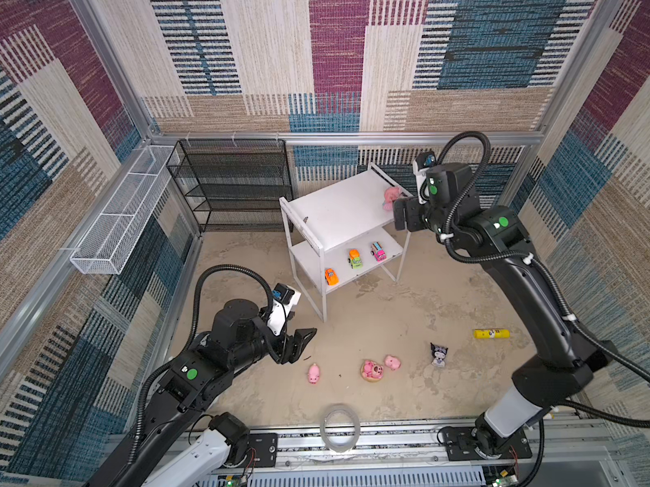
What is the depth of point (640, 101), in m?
0.66
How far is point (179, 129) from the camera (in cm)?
94.7
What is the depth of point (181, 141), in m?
0.94
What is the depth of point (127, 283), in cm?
85.4
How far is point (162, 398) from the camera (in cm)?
45.1
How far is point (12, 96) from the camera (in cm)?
55.3
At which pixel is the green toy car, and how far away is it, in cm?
(354, 259), 88.4 cm
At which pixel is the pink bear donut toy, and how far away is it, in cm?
(371, 371), 83.7 cm
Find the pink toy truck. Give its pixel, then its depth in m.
(378, 254), 0.899 m
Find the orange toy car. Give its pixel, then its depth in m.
(332, 278), 0.845 m
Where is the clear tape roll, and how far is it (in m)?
(335, 447), 0.725 m
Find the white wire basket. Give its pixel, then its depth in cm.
(106, 246), 72.0 cm
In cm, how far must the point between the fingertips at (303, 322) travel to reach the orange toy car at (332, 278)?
19.0
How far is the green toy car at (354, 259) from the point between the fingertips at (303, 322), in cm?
27.0
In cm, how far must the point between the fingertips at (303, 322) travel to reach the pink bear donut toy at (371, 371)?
27.9
